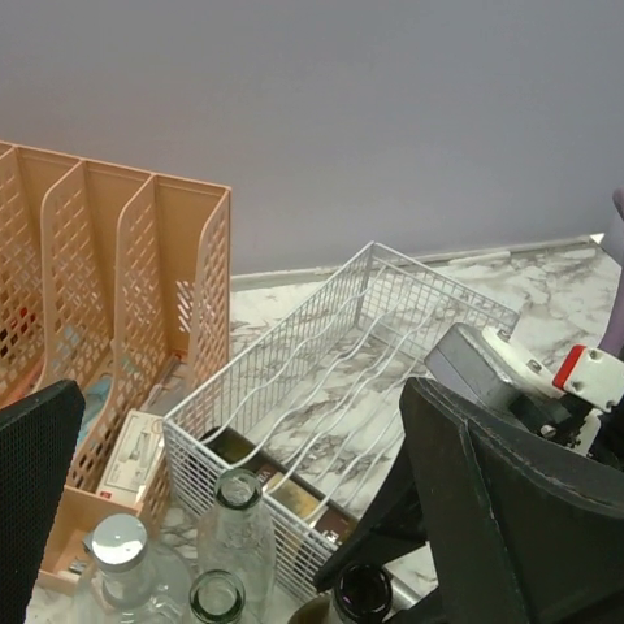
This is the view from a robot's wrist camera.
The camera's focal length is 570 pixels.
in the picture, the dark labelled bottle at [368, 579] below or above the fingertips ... Below
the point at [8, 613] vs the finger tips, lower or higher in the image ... Lower
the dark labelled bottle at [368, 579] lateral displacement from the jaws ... Right 6.2 centimeters
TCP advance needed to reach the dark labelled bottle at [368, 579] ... 0.6 centimeters
